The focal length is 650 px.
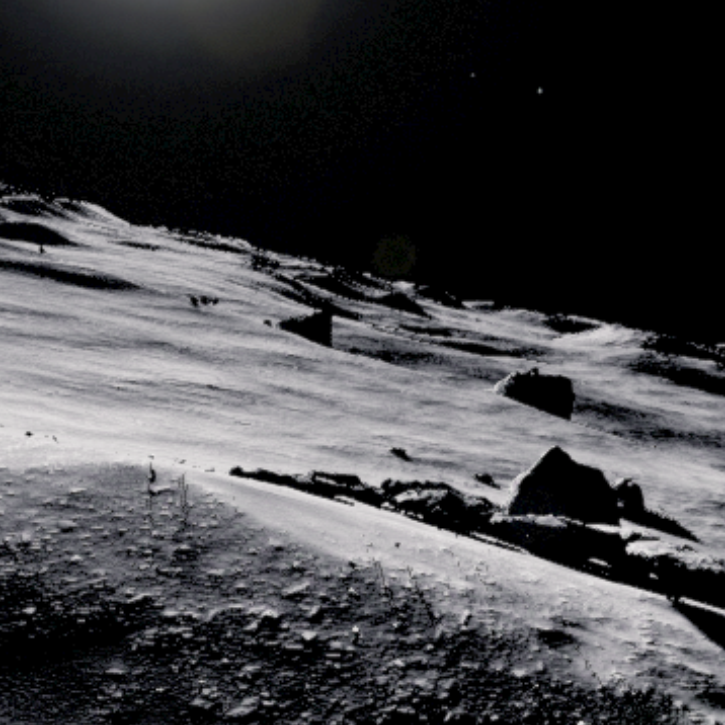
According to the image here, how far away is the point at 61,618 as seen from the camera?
386cm

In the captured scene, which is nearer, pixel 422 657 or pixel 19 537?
pixel 422 657

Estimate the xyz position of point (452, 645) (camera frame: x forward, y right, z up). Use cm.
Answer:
(396, 58, -176)

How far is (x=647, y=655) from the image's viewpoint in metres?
4.38

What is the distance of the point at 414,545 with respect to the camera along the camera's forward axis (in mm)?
5515

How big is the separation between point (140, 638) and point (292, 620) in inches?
32.8

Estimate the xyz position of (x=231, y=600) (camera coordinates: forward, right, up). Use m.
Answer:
(4.16, -0.78, -1.49)

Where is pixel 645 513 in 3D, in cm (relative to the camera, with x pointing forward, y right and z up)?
(4263, 1977, -1064)

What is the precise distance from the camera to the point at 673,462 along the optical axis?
6859 cm

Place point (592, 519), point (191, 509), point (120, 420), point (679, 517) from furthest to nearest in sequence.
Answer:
point (679, 517), point (120, 420), point (592, 519), point (191, 509)

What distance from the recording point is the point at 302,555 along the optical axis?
470 centimetres

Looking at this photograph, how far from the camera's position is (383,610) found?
4.21m

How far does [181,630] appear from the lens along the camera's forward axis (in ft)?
12.6

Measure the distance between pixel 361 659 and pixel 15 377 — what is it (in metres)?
47.4

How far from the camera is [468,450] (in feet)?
178

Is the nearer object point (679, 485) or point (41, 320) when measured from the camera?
point (679, 485)

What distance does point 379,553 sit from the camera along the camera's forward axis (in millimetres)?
5026

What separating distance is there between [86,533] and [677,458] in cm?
8154

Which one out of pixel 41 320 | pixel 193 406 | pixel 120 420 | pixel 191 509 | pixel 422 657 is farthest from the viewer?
pixel 41 320

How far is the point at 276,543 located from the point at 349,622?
3.17 feet

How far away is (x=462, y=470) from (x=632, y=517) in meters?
12.1

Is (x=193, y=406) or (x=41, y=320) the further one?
(x=41, y=320)

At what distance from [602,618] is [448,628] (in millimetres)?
1626
